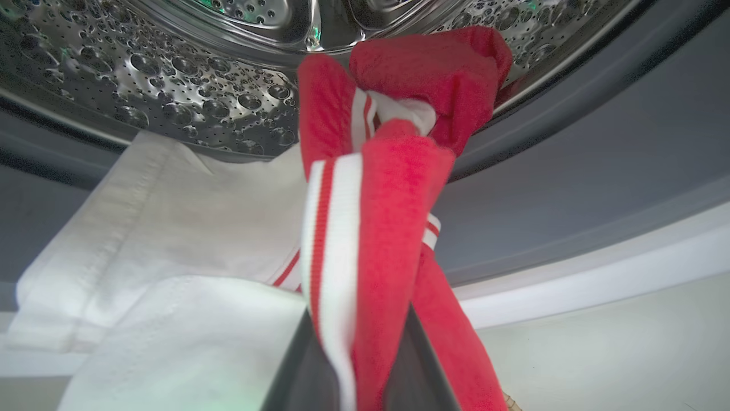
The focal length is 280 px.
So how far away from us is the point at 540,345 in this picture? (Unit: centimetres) 41.4cm.
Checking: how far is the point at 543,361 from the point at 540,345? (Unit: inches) Approximately 0.8in.
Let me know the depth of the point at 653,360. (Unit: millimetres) Looks like 409mm.
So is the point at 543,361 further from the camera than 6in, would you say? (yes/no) Yes.
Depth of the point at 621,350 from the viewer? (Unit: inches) Its depth is about 16.3in.
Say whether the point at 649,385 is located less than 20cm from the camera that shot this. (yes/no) No.
